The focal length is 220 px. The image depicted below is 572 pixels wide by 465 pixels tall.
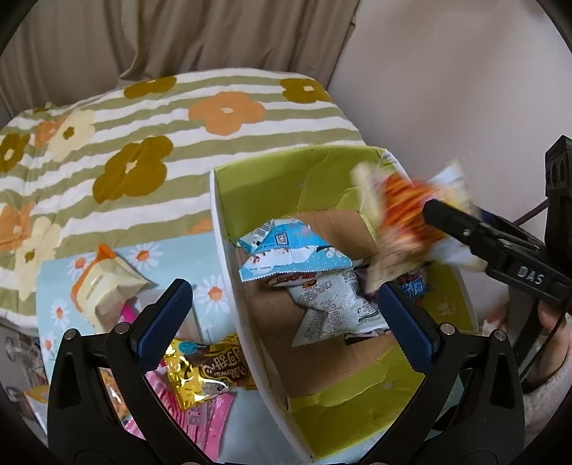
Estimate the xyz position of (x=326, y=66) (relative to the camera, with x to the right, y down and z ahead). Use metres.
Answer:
(0.243, -0.919, 1.066)

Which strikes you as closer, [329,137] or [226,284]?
[226,284]

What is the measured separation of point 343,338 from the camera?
0.869ft

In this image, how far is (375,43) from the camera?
29.82 inches

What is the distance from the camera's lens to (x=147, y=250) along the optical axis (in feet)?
0.97

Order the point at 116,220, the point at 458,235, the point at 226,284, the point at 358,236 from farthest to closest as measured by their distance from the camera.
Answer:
the point at 116,220 > the point at 358,236 > the point at 226,284 > the point at 458,235

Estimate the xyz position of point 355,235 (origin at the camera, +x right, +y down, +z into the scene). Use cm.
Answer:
(11.4, 2.5, 34.9)

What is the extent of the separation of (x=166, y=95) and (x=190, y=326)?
922 millimetres

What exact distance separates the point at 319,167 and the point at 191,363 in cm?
28.8

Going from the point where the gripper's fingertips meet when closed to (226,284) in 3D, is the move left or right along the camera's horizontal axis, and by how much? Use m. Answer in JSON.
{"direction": "left", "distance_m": 0.048}

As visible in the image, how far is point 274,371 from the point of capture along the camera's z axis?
0.745 ft

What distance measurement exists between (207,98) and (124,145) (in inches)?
15.06

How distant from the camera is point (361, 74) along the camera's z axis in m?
0.92

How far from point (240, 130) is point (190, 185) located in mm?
283

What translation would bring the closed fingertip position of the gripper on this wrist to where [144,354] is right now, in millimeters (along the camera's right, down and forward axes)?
(-51, 14, -74)

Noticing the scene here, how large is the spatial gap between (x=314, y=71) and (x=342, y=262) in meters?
1.30

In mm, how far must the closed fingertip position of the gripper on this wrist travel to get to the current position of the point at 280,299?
165

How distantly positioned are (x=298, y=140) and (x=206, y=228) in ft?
1.47

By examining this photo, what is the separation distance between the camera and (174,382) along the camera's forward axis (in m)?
0.16

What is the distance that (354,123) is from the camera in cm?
107.6

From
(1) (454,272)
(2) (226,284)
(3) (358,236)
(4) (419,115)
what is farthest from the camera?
(4) (419,115)

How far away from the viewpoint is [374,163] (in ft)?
1.00

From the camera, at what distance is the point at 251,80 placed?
2.845ft

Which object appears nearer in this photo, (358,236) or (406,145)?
(358,236)

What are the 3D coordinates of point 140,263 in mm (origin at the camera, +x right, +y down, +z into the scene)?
(-219, 65, 275)

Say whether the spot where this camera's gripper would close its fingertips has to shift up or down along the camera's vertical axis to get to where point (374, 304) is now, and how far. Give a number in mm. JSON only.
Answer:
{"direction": "down", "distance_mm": 62}

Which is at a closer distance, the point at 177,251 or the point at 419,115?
the point at 177,251
